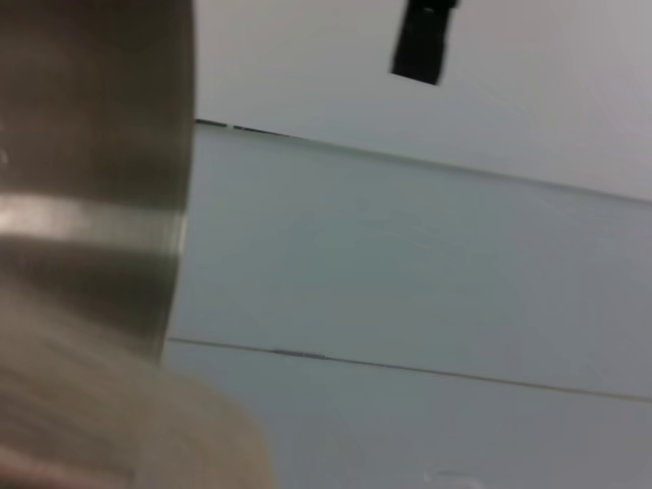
How much distance separates the camera from the spot at pixel (357, 317)? In metres, please. A rough figure will do. 0.63 m.
Is the spot at pixel (544, 138) farther from the camera than the spot at pixel (392, 363)? Yes.
Between the spot at pixel (260, 338) and the spot at pixel (263, 121), which is nearer the lens? The spot at pixel (260, 338).
